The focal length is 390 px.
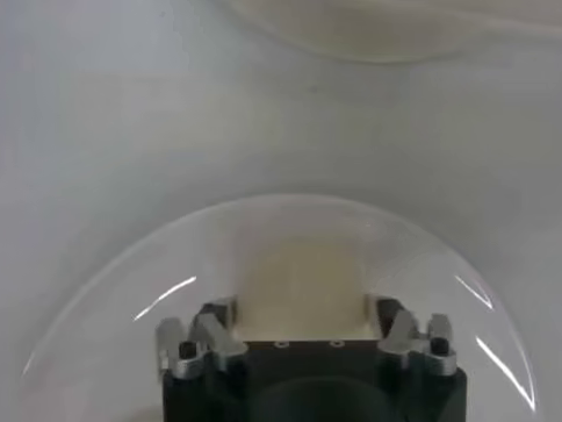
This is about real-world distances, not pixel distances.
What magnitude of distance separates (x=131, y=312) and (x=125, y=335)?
0.047ft

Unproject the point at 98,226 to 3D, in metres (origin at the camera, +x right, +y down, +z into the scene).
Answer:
(-0.107, 0.009, 0.226)

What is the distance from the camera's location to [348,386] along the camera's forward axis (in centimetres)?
13.2

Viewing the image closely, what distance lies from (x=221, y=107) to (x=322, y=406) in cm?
17.4

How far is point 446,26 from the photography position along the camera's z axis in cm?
24.5

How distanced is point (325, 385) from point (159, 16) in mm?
221

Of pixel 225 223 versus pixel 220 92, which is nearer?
pixel 225 223

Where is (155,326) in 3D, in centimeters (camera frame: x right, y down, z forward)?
(-7.1, 6.5, 21.8)

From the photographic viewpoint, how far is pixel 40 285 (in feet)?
0.731

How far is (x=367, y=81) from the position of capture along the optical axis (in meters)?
0.243

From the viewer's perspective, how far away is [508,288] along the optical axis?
0.249m

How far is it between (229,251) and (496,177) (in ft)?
0.587

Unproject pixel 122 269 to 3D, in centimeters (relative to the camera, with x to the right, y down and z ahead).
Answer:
(-8.5, 3.1, 20.6)

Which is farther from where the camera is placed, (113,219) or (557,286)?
(557,286)

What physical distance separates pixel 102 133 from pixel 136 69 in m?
0.043

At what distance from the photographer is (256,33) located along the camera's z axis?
0.777 feet

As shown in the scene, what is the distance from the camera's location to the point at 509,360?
23.5cm

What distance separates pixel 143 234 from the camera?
0.748 feet

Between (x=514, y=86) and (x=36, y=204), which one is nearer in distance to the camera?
(x=36, y=204)

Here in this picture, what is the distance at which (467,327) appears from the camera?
235 mm

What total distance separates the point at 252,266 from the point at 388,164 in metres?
0.106
